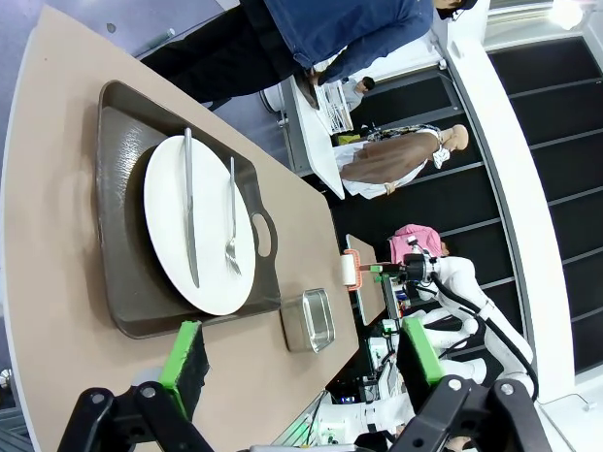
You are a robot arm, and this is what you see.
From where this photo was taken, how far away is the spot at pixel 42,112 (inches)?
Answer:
10.4 in
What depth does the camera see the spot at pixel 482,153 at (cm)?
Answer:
418.5 cm
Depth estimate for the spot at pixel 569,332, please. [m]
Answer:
3.348 m
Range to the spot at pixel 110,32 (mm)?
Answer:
1492 mm
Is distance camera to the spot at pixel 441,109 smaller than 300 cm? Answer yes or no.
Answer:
No
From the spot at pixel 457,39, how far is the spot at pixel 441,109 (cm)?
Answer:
100.1 cm
